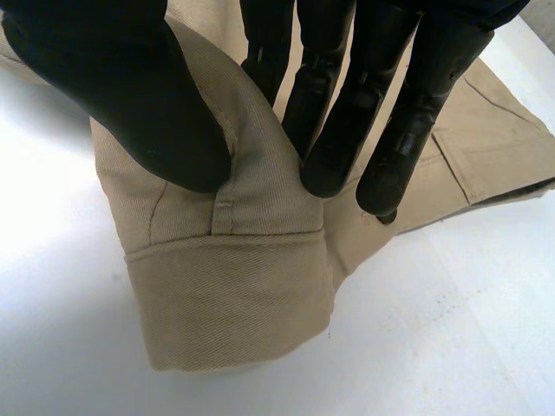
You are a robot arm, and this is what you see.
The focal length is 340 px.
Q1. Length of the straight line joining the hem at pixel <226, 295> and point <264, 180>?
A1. 4.1 centimeters

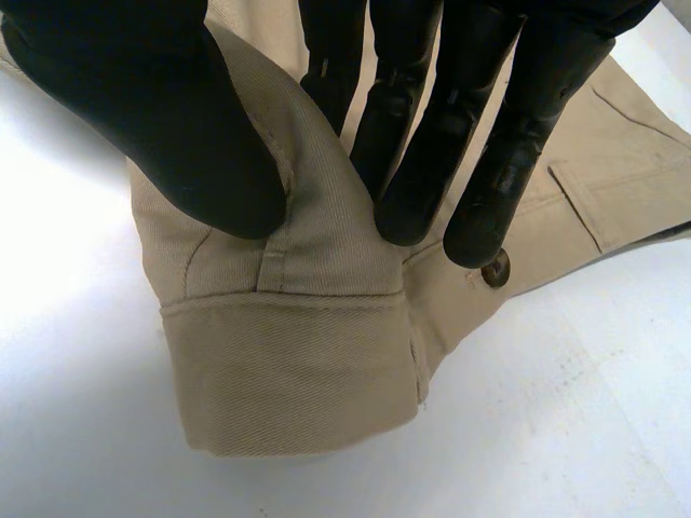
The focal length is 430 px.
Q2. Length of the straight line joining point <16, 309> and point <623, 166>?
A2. 33.2 centimeters

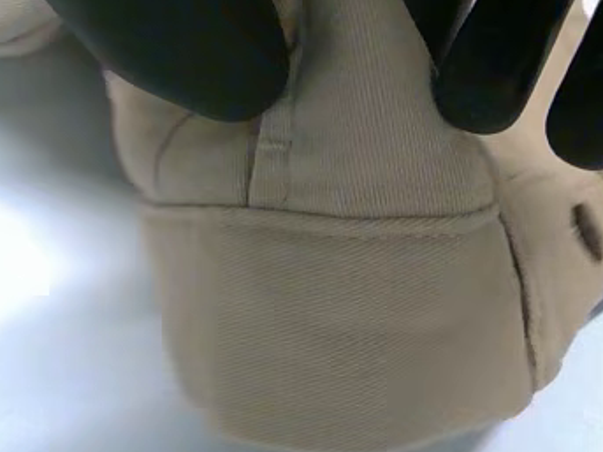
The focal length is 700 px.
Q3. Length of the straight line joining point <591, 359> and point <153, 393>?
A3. 15.0 centimeters

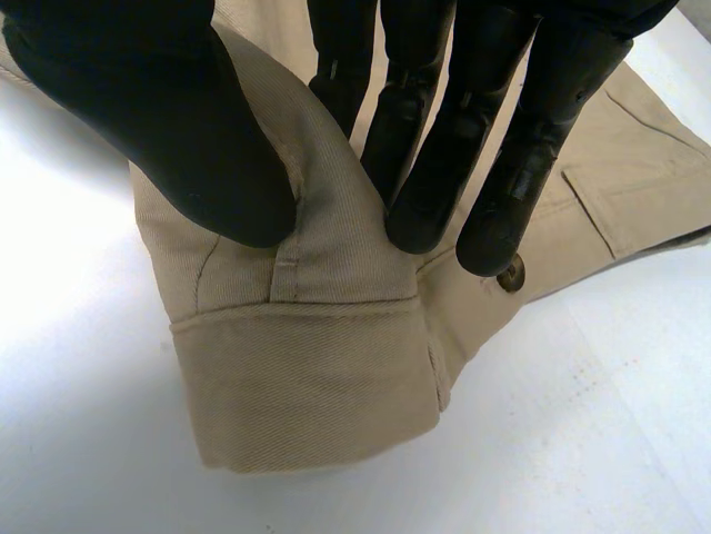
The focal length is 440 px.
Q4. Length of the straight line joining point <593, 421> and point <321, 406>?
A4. 13.9 centimeters

